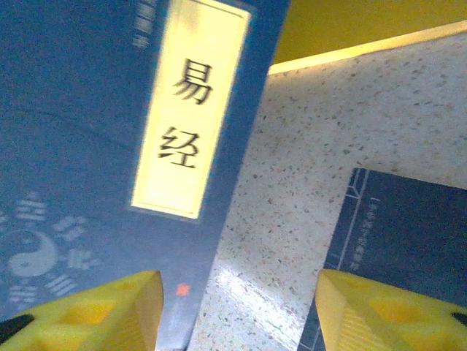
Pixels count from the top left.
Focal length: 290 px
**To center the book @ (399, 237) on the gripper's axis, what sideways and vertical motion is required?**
You'd move 8.9 centimeters to the right and 2.5 centimeters down.

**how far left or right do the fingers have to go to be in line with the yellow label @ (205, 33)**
Estimate: 1.3 centimeters to the left.

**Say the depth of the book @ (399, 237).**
That's 15.5 centimeters.

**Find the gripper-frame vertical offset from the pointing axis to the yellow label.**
Go 7.4 centimeters up.

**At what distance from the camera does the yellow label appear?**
Estimated at 11.4 centimeters.

